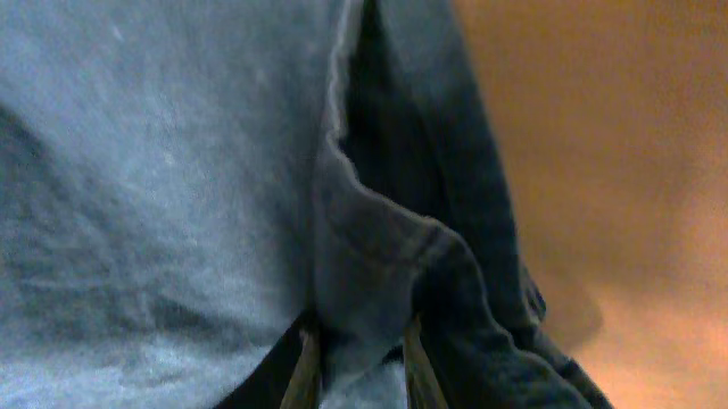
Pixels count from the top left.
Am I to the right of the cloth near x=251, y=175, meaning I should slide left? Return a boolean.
true

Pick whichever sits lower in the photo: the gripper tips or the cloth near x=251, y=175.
the gripper tips

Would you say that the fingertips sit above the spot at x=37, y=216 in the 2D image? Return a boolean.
false

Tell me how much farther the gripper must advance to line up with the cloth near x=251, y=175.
0.016 metres

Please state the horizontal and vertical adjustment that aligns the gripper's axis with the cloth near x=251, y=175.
left: 0.027 metres, up: 0.039 metres

